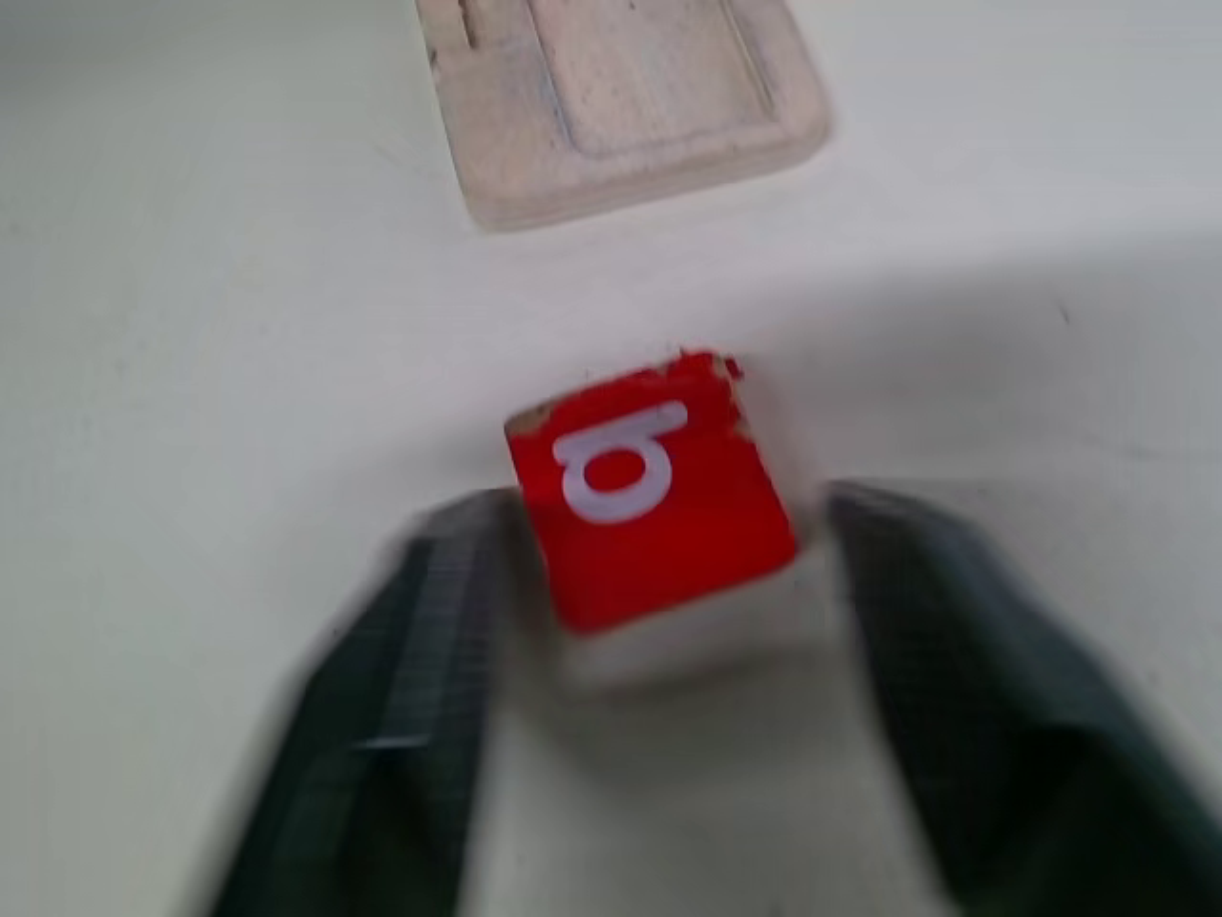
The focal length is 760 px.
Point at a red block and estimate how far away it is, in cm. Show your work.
Location: (655, 511)
Edge pixels: (535, 528), (756, 454)
Apparent size = sqrt((756 - 535)^2 + (528 - 454)^2) = 233 px
Actual size ≈ 3.2 cm
Depth = focal length * actual size / apparent size = 760 * 3.2 / 233 = 10.4 cm
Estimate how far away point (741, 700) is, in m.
0.093
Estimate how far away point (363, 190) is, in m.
0.123
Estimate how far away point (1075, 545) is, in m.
0.100
